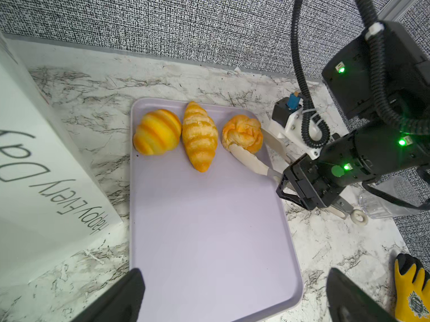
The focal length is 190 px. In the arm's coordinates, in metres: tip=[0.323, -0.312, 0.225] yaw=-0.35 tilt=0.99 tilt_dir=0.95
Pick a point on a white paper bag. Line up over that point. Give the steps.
White paper bag: pixel (15, 145)
Where the gripper would land: (176, 276)
Gap right in the image ≈ -0.105 m
Gap up in the image ≈ 0.052 m
Image right, in the arm's axes = (cos(yaw), sin(yaw)) = (cos(-0.35), sin(-0.35)) = (0.939, -0.343)
Image up, in the arm's axes = (-sin(yaw), cos(yaw)) = (0.343, 0.939)
Move = gap right * image right + gap up * image up = -0.105 * (0.939, -0.343) + 0.052 * (0.343, 0.939) = (-0.081, 0.085) m
Target = tip + move = (0.323, -0.312) + (-0.081, 0.085) = (0.242, -0.227) m
Distance to move = sqrt((-0.081)^2 + 0.085^2) = 0.117 m
Lined up already (within 0.02 m)? 0.117 >= 0.02, so no
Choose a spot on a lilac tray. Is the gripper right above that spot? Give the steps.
Lilac tray: pixel (203, 232)
Where the gripper would land: (176, 276)
Gap right in the image ≈ 0.037 m
Gap up in the image ≈ 0.059 m
Image right, in the arm's axes = (cos(yaw), sin(yaw)) = (cos(-0.35), sin(-0.35)) = (0.939, -0.343)
Image up, in the arm's axes = (-sin(yaw), cos(yaw)) = (0.343, 0.939)
Move = gap right * image right + gap up * image up = 0.037 * (0.939, -0.343) + 0.059 * (0.343, 0.939) = (0.055, 0.043) m
Target = tip + move = (0.323, -0.312) + (0.055, 0.043) = (0.378, -0.269) m
Distance to move = sqrt(0.055^2 + 0.043^2) = 0.070 m
Lined up (within 0.02 m)? 0.070 >= 0.02, so no
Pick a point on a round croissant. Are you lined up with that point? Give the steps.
Round croissant: pixel (157, 132)
Where the gripper would land: (176, 276)
Gap right in the image ≈ -0.060 m
Gap up in the image ≈ 0.192 m
Image right, in the arm's axes = (cos(yaw), sin(yaw)) = (cos(-0.35), sin(-0.35)) = (0.939, -0.343)
Image up, in the arm's axes = (-sin(yaw), cos(yaw)) = (0.343, 0.939)
Move = gap right * image right + gap up * image up = -0.060 * (0.939, -0.343) + 0.192 * (0.343, 0.939) = (0.010, 0.201) m
Target = tip + move = (0.323, -0.312) + (0.010, 0.201) = (0.333, -0.111) m
Distance to move = sqrt(0.010^2 + 0.201^2) = 0.201 m
Lined up (within 0.02 m)? 0.201 >= 0.02, so no
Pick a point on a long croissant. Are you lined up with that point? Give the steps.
Long croissant: pixel (199, 136)
Where the gripper would land: (176, 276)
Gap right in the image ≈ 0.009 m
Gap up in the image ≈ 0.205 m
Image right, in the arm's axes = (cos(yaw), sin(yaw)) = (cos(-0.35), sin(-0.35)) = (0.939, -0.343)
Image up, in the arm's axes = (-sin(yaw), cos(yaw)) = (0.343, 0.939)
Move = gap right * image right + gap up * image up = 0.009 * (0.939, -0.343) + 0.205 * (0.343, 0.939) = (0.079, 0.189) m
Target = tip + move = (0.323, -0.312) + (0.079, 0.189) = (0.402, -0.123) m
Distance to move = sqrt(0.079^2 + 0.189^2) = 0.205 m
Lined up (within 0.02 m)? 0.205 >= 0.02, so no
